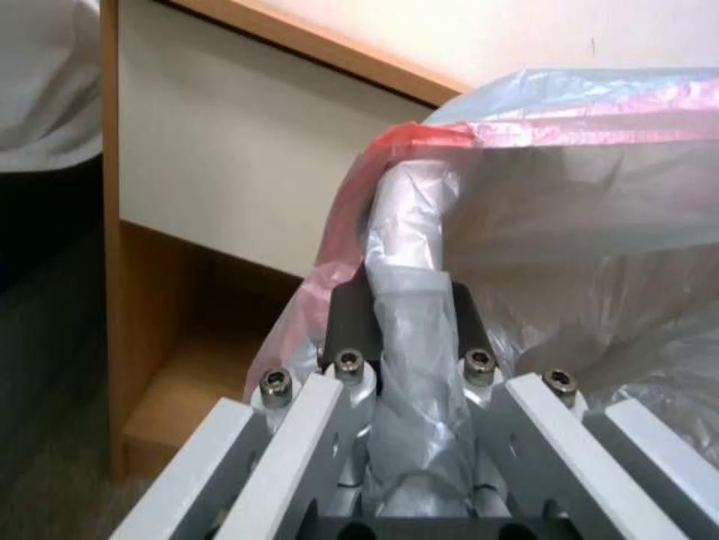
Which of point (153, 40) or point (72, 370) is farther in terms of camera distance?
point (72, 370)

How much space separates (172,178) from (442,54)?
45.3 cm

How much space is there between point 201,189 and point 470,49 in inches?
18.45

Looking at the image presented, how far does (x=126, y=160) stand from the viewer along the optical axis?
1.033 ft

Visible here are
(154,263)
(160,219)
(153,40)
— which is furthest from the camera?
(154,263)

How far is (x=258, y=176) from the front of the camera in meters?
0.317

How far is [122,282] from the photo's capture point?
0.367 m

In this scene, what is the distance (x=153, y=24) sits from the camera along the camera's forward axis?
279 mm

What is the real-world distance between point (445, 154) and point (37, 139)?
0.358 m

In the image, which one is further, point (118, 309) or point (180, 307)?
point (180, 307)

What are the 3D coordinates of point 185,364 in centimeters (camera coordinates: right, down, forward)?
(-25.3, 10.6, 53.2)

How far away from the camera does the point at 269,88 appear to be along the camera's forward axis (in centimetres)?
29.4

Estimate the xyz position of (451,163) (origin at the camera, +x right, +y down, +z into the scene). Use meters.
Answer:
(0.033, -0.028, 0.131)

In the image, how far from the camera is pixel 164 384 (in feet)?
1.632

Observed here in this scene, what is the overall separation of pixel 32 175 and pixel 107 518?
308mm

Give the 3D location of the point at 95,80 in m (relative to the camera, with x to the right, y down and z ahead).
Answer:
(-0.272, -0.144, 0.376)

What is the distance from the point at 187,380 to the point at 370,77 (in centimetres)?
41.2

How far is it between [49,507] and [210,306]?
0.282 m

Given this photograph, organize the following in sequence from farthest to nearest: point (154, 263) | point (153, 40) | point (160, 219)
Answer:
point (154, 263) > point (160, 219) > point (153, 40)

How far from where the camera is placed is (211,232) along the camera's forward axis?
1.101 ft

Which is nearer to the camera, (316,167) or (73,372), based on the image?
(316,167)

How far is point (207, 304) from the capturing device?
63.4cm

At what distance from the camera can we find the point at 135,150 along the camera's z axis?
0.312 metres
